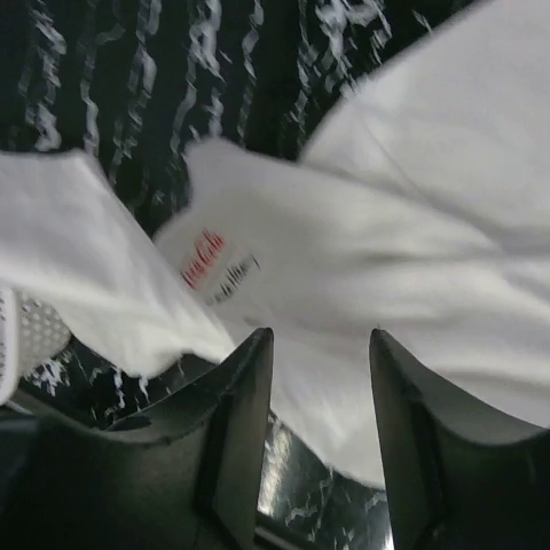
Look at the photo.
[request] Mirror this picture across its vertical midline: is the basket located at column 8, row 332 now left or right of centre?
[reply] right
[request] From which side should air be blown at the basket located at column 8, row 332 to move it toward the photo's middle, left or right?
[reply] left
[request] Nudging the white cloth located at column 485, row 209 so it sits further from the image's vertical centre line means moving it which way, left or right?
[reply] right
